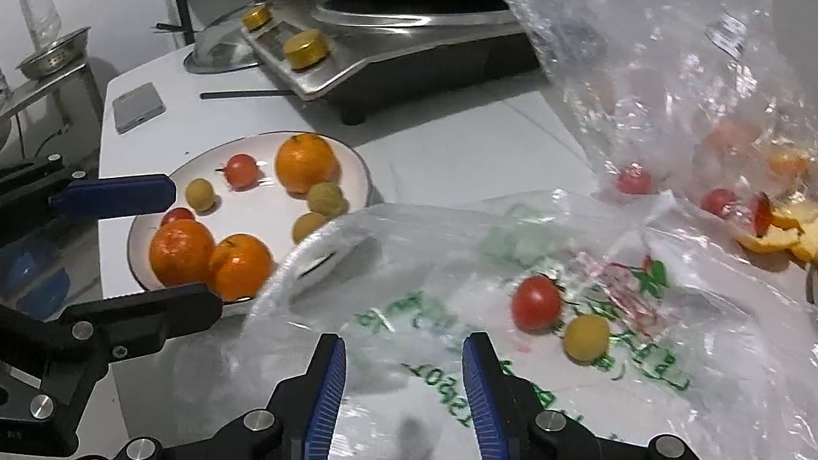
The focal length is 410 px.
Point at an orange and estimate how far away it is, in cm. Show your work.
Position in the image: (304, 161)
Opposite edges: (276, 174), (332, 150)
Span in pixels = √((332 - 276)² + (174 - 150)²) = 61 px
Real span ≈ 4.4 cm
Distance = focal length · real span / span in pixels = 410 · 4.4 / 61 = 29.6 cm
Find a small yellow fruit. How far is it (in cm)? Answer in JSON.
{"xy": [586, 337], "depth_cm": 18.7}
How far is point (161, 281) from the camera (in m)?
0.21
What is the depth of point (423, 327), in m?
0.22
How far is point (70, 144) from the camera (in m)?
1.24
